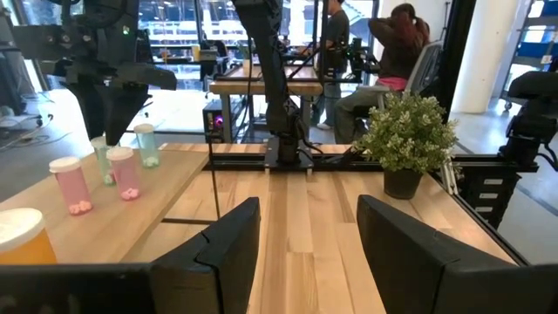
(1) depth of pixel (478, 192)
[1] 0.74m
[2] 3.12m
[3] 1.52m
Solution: 1
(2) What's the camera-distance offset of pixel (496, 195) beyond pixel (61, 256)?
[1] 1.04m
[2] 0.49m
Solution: 2
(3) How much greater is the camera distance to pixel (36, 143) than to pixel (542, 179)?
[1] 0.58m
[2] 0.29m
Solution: 1
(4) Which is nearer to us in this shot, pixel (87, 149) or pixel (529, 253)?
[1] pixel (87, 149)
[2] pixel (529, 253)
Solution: 2
